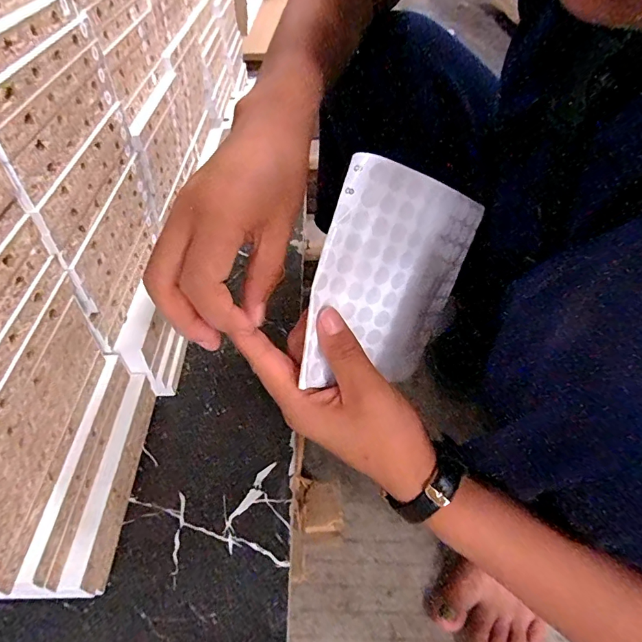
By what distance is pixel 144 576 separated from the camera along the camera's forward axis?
0.313m

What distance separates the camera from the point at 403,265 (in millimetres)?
240

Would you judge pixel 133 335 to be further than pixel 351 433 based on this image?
Yes

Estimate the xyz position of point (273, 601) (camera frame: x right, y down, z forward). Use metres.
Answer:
(-0.034, 0.198, 0.306)

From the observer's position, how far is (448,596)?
0.407 m

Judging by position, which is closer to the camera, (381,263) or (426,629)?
(381,263)

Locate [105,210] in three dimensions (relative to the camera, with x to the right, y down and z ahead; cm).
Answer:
(-16.6, -8.6, 33.3)

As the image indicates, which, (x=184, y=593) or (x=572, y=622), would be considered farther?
(x=184, y=593)

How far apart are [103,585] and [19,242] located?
239 millimetres

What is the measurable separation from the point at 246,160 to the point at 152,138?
10.21 inches

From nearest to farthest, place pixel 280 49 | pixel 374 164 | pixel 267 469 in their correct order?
pixel 374 164, pixel 280 49, pixel 267 469

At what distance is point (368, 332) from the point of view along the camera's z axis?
250mm

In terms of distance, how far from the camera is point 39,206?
0.255 meters

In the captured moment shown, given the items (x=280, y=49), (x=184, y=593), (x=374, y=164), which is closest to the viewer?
(x=374, y=164)

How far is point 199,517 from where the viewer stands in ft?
1.116

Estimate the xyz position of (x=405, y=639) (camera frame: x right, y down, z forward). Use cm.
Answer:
(7.7, 28.9, 39.4)

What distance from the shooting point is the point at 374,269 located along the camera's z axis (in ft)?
0.765

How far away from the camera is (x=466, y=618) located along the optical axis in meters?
0.389

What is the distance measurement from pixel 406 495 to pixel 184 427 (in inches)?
9.35

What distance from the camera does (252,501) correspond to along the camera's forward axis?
0.348m

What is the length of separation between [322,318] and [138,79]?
0.357 metres

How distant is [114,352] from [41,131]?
0.170m

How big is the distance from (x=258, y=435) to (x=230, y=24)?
806 millimetres
